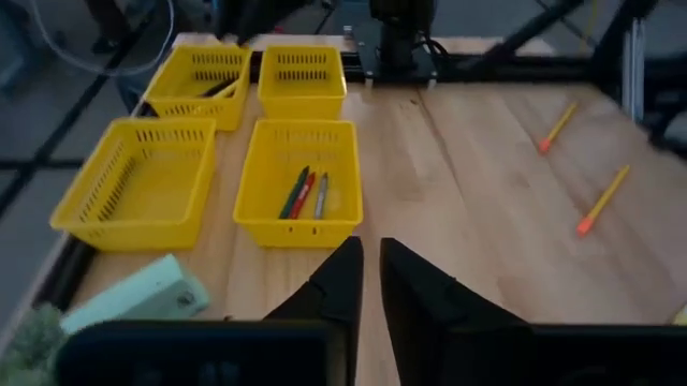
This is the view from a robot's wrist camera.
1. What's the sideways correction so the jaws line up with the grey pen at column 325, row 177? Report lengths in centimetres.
Left by 3.5 centimetres.
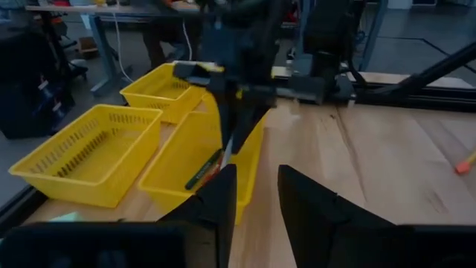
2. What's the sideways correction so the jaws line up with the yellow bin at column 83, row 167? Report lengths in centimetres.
Left by 22.7 centimetres.
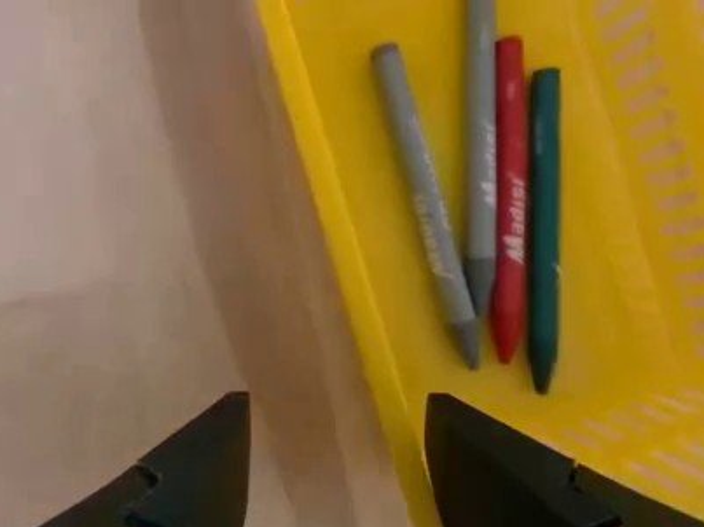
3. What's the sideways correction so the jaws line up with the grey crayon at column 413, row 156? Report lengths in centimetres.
Right by 2.0 centimetres.
